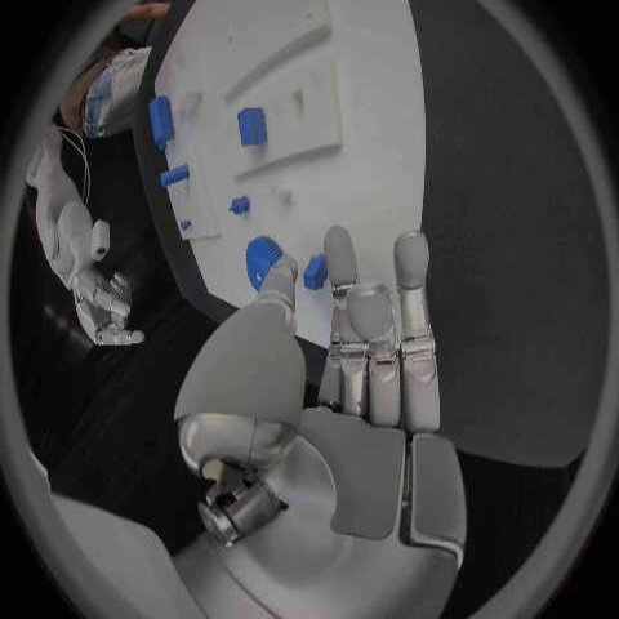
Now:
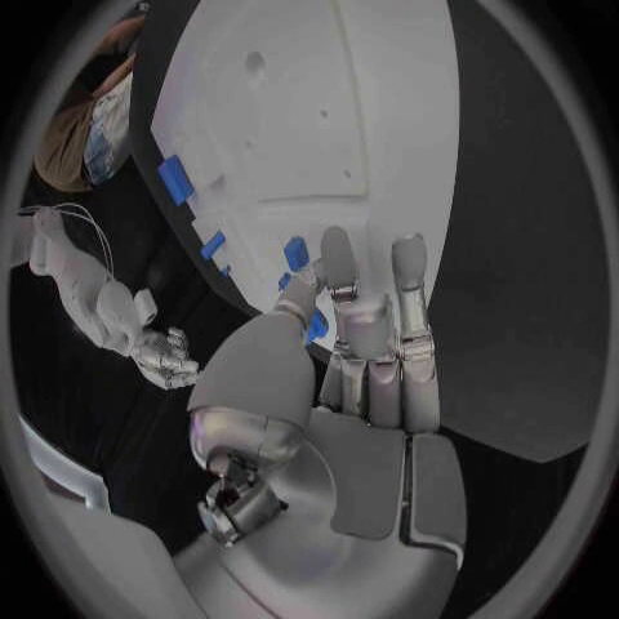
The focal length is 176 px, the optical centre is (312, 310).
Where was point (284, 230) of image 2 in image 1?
hidden
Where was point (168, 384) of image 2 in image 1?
[99, 337]
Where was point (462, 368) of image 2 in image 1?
[469, 296]
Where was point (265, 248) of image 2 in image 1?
[227, 168]
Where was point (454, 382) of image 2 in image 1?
[460, 337]
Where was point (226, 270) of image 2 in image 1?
[188, 223]
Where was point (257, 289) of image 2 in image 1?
[214, 248]
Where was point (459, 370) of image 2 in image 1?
[466, 304]
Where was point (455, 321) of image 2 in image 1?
[447, 192]
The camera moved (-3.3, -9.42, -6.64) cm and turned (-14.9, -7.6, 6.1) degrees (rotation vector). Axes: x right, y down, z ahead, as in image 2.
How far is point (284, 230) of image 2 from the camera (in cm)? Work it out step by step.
In image 1: hidden, so can't triangulate
Depth ≈ 15.1 cm
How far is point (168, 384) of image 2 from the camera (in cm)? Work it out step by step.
In image 1: (99, 337)
Lens distortion: too large to triangulate
Depth ≈ 25.9 cm
